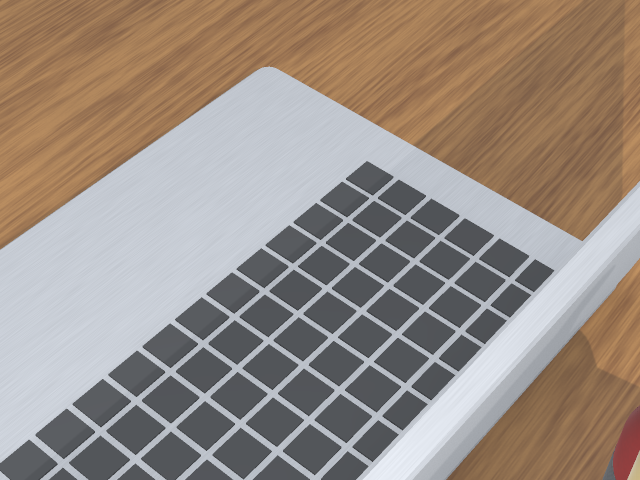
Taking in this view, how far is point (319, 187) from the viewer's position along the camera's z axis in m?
0.55

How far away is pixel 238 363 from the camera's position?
48.1 cm

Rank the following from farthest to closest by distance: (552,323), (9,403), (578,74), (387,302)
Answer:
(578,74) > (387,302) > (9,403) > (552,323)

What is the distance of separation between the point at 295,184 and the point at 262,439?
0.465 ft

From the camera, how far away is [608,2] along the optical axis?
684 mm

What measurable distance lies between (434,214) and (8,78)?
0.782ft

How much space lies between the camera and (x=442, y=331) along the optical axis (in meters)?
0.49

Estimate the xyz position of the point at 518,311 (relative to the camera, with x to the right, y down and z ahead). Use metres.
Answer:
(0.044, 0.016, 0.262)

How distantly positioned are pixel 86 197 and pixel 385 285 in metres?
0.14

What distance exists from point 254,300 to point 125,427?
0.268ft

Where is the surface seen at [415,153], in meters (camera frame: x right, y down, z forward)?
(0.046, -0.042, 0.572)

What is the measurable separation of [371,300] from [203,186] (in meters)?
0.10

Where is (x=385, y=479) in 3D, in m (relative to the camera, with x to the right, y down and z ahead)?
(0.013, 0.047, 0.232)

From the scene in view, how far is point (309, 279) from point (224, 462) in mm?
99

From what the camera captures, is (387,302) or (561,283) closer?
(561,283)

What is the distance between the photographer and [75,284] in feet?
1.66

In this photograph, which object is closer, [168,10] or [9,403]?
[9,403]

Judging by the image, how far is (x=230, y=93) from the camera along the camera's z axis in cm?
59.7

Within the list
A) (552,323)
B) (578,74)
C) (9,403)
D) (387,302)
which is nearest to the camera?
(552,323)

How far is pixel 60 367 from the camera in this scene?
476 mm

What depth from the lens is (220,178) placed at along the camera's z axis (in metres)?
0.55

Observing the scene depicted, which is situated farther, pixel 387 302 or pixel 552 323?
pixel 387 302

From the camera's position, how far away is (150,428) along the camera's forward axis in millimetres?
457
